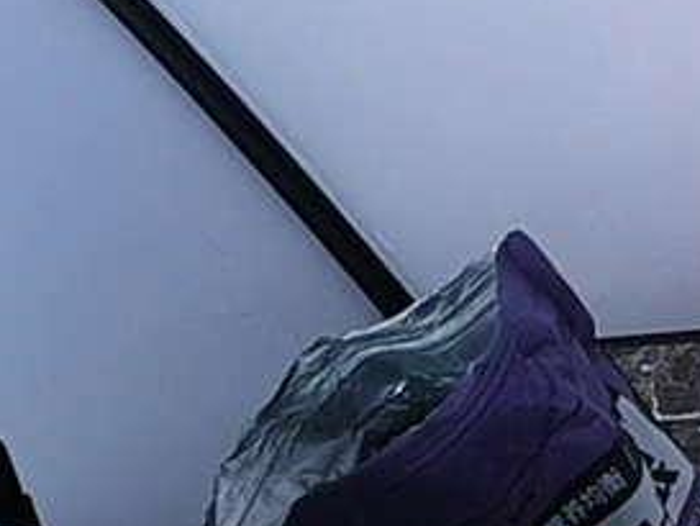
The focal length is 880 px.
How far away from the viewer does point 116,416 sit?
2.816 ft

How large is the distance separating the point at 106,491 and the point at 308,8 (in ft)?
1.680

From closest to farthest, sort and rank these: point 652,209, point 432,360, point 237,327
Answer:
1. point 432,360
2. point 652,209
3. point 237,327

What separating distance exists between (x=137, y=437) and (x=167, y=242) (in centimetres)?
20.8

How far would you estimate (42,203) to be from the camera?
84.9cm

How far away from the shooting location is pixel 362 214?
989mm

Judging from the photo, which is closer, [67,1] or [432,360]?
[432,360]

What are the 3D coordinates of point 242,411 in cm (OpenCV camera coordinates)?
(-11.6, 16.0, 93.6)

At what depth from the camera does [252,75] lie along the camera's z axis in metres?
0.923

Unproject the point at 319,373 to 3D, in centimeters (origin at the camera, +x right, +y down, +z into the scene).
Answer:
(-1.3, 4.7, 37.6)

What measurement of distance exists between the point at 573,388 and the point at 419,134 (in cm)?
56.5

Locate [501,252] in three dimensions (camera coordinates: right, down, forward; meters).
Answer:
(0.058, -0.004, 0.334)

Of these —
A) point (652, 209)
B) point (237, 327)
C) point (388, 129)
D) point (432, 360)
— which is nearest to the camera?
point (432, 360)

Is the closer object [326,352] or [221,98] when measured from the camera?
[326,352]

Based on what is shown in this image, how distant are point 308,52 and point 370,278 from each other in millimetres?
295

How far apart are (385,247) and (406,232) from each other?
0.055 metres

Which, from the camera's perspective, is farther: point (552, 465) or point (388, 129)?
point (388, 129)

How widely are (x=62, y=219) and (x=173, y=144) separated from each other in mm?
153

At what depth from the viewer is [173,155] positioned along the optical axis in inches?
36.97

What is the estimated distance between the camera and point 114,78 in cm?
91.4

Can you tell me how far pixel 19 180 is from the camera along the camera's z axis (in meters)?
0.840

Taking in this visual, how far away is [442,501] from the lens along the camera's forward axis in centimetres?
28.2

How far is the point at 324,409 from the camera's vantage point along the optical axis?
0.376m
